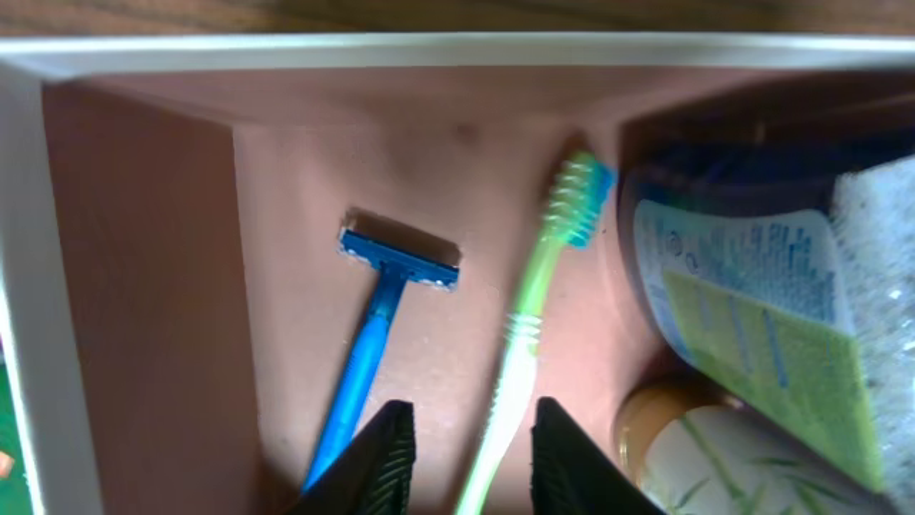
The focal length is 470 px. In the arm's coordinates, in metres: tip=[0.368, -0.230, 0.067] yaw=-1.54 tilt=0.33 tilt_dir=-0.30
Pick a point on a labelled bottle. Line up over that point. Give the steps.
Labelled bottle: at (709, 459)
Spot straight below the gripper: (434, 322)
Gap right in the picture ≈ 0.078 m
Gap up in the picture ≈ -0.030 m
Picture right, in the arm's axes = (cos(yaw), sin(yaw)) = (cos(-1.54), sin(-1.54)) = (0.031, -1.000)
Picture up, in the arm's axes = (-sin(yaw), cos(yaw)) = (1.000, 0.031)
Move = gap right × picture right + gap up × picture up = 0.078 × (0.031, -1.000) + (-0.030) × (1.000, 0.031) = (-0.028, -0.079) m
Goal = tip + move = (0.368, -0.230) + (-0.028, -0.079) = (0.340, -0.309) m
Distance to move = √((-0.028)² + (-0.079)²) = 0.084 m
Lined up already (within 0.02 m)? 0.084 ≥ 0.02, so no
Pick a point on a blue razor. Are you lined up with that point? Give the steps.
Blue razor: at (402, 266)
Spot straight below the gripper: (434, 322)
Gap right in the picture ≈ -0.011 m
Gap up in the picture ≈ 0.021 m
Picture right, in the arm's axes = (cos(yaw), sin(yaw)) = (cos(-1.54), sin(-1.54)) = (0.031, -1.000)
Picture up, in the arm's axes = (-sin(yaw), cos(yaw)) = (1.000, 0.031)
Move = gap right × picture right + gap up × picture up = -0.011 × (0.031, -1.000) + 0.021 × (1.000, 0.031) = (0.021, 0.012) m
Goal = tip + move = (0.368, -0.230) + (0.021, 0.012) = (0.389, -0.218) m
Distance to move = √(0.021² + 0.012²) = 0.024 m
Lined up (within 0.02 m)? 0.024 ≥ 0.02, so no
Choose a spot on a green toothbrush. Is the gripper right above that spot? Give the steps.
Green toothbrush: at (586, 179)
Spot straight below the gripper: (434, 322)
Gap right in the picture ≈ 0.052 m
Gap up in the picture ≈ 0.051 m
Picture right, in the arm's axes = (cos(yaw), sin(yaw)) = (cos(-1.54), sin(-1.54)) = (0.031, -1.000)
Picture up, in the arm's axes = (-sin(yaw), cos(yaw)) = (1.000, 0.031)
Move = gap right × picture right + gap up × picture up = 0.052 × (0.031, -1.000) + 0.051 × (1.000, 0.031) = (0.053, -0.050) m
Goal = tip + move = (0.368, -0.230) + (0.053, -0.050) = (0.421, -0.280) m
Distance to move = √(0.053² + (-0.050)²) = 0.073 m
Lined up (within 0.02 m)? 0.073 ≥ 0.02, so no
